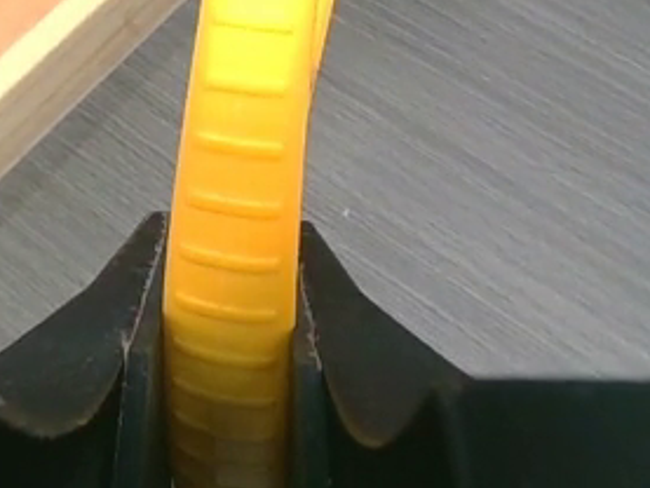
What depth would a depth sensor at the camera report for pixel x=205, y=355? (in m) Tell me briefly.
Looks like 0.097 metres.

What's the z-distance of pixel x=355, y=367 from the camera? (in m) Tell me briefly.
About 0.089 metres.

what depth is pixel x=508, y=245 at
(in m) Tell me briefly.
Roughly 0.420 metres.

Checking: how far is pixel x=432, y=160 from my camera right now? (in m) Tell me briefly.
0.435 metres from the camera.

